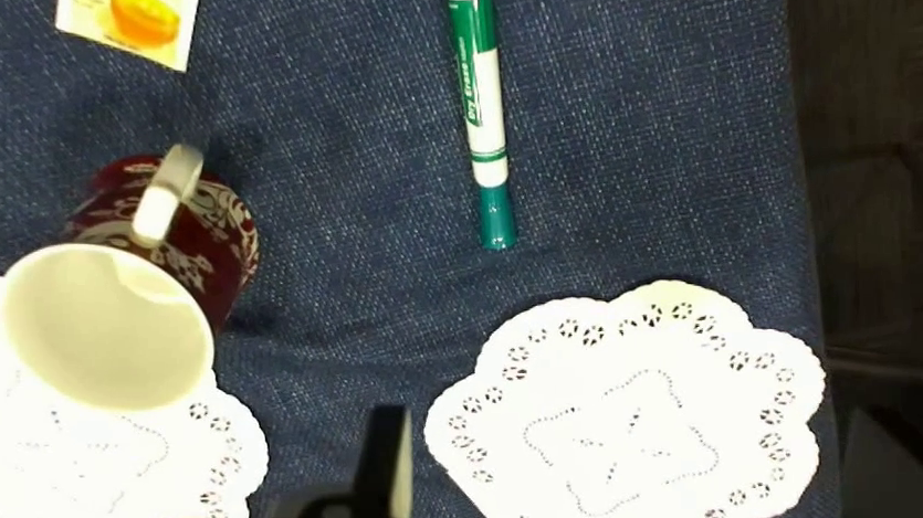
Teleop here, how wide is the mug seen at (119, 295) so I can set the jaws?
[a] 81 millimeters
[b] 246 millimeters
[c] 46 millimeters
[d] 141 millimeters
a
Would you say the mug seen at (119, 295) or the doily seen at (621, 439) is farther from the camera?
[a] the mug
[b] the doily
b
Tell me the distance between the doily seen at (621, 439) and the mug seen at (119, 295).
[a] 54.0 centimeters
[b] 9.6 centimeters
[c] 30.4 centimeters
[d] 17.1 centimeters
c
